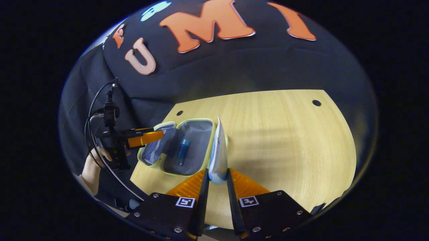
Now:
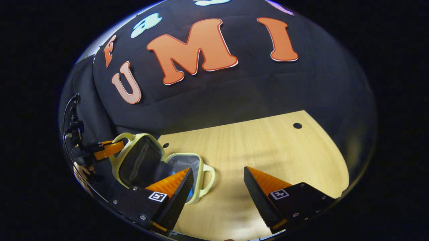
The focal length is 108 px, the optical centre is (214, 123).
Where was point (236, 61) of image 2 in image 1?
[253, 32]
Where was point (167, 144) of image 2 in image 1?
[181, 111]
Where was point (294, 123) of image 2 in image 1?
[313, 99]
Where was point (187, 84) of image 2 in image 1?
[202, 51]
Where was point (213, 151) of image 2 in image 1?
[228, 118]
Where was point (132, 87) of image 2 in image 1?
[147, 59]
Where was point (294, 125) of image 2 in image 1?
[313, 102]
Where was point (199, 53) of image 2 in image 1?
[214, 24]
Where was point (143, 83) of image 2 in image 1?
[157, 54]
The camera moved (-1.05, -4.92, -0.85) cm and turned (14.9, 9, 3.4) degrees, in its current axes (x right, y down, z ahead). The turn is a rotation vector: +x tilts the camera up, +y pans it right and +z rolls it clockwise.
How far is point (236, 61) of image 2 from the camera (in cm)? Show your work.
Match in image 1: (253, 32)
Lens distortion: too large to triangulate
Estimated depth ≈ 38.7 cm
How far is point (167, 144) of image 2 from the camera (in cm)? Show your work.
Match in image 1: (181, 111)
Lens distortion: too large to triangulate
Estimated depth ≈ 70.0 cm
